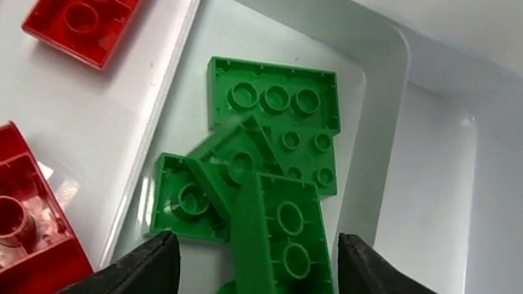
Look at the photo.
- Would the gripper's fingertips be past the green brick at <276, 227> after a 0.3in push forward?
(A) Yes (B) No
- B
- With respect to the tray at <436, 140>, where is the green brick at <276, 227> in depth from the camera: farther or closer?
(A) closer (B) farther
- A
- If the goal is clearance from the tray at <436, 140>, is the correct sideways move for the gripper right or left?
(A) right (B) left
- B
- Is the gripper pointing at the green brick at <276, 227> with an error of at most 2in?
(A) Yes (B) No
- A
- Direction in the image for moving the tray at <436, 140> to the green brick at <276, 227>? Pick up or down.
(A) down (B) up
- A
